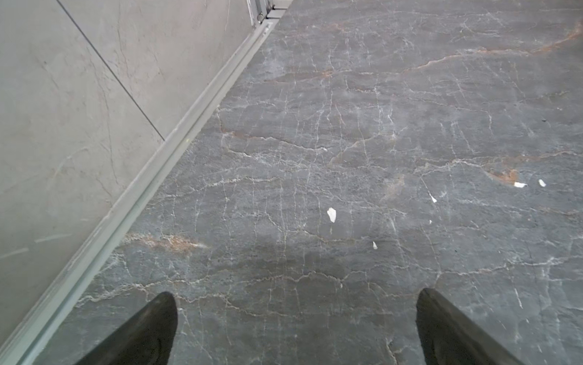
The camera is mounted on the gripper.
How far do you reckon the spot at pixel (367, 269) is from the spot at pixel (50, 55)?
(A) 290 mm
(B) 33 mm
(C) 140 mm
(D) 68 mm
A
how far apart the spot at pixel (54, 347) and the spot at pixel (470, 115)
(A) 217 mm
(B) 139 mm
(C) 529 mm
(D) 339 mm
D
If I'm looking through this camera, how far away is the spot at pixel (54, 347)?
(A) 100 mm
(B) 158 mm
B
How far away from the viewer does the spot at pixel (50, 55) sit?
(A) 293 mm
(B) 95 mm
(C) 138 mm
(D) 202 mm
D
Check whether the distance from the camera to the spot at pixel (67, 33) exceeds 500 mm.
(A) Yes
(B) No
B
